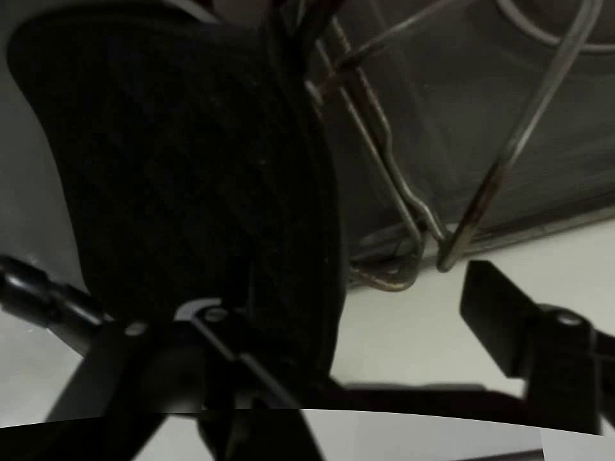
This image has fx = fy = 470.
Which is the closer of the two, the point at (408, 333) or pixel (547, 269)?
pixel (547, 269)
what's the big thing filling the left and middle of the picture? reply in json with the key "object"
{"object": "black quilted pad, like a potholder or oven mitt"}
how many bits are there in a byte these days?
eight bits
For pixel (445, 405) and pixel (405, 24), whose distance to the camera is larger?
pixel (405, 24)
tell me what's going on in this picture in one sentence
a dark close-up shows a black quilted pad that looks like a potholder by a black gripper, with some bent metal wires over a grey surface at the upper right.
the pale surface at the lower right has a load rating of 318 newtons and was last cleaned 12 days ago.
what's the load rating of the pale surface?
318 newtons
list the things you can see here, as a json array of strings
["black quilted pad like a potholder", "bent metal wires", "black gripper parts", "grey surface", "pale surface"]
need distance the point at (408, 333) to pixel (552, 153)
roughly 12.2 centimetres
